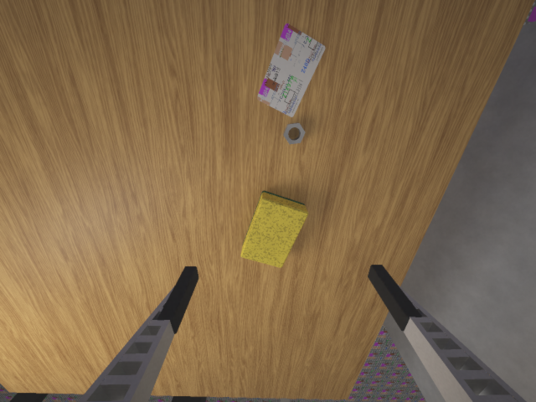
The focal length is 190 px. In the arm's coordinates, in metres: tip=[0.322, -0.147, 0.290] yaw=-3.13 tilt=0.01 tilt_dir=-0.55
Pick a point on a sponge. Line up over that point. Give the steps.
Sponge: at (273, 229)
Where the gripper would land: (273, 173)
Error right in the picture: about 0.000 m
Error up in the picture: about -0.080 m
Picture right, in the arm's axes = (cos(yaw), sin(yaw)) = (cos(-3.13), sin(-3.13)) = (-1.000, -0.012)
Picture up, in the arm's axes = (-sin(yaw), cos(yaw)) = (0.012, -1.000)
Move = error right * picture right + error up * picture up = 0.000 * (-1.000, -0.012) + (-0.080) * (0.012, -1.000) = (-0.001, 0.080) m
New position = tip + move = (0.322, -0.147) + (-0.001, 0.080) = (0.321, -0.067) m
Distance to move = sqrt((-0.001)^2 + 0.080^2) = 0.080 m
Lined up before the move (within 0.02 m)? 0.080 >= 0.02, so no
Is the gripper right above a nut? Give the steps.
Nut: at (299, 136)
Where the gripper would land: (273, 173)
Error right in the picture: about 0.035 m
Error up in the picture: about 0.056 m
Picture right, in the arm's axes = (cos(yaw), sin(yaw)) = (cos(-3.13), sin(-3.13)) = (-1.000, -0.012)
Picture up, in the arm's axes = (-sin(yaw), cos(yaw)) = (0.012, -1.000)
Move = error right * picture right + error up * picture up = 0.035 * (-1.000, -0.012) + 0.056 * (0.012, -1.000) = (-0.034, -0.056) m
New position = tip + move = (0.322, -0.147) + (-0.034, -0.056) = (0.288, -0.203) m
Distance to move = sqrt((-0.034)^2 + (-0.056)^2) = 0.066 m
Lined up (within 0.02 m)? 0.066 >= 0.02, so no
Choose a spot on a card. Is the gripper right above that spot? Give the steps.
Card: at (290, 70)
Where the gripper would land: (273, 173)
Error right in the picture: about 0.021 m
Error up in the picture: about 0.132 m
Picture right, in the arm's axes = (cos(yaw), sin(yaw)) = (cos(-3.13), sin(-3.13)) = (-1.000, -0.012)
Picture up, in the arm's axes = (-sin(yaw), cos(yaw)) = (0.012, -1.000)
Move = error right * picture right + error up * picture up = 0.021 * (-1.000, -0.012) + 0.132 * (0.012, -1.000) = (-0.019, -0.132) m
New position = tip + move = (0.322, -0.147) + (-0.019, -0.132) = (0.303, -0.279) m
Distance to move = sqrt((-0.019)^2 + (-0.132)^2) = 0.133 m
Lined up (within 0.02 m)? 0.133 >= 0.02, so no
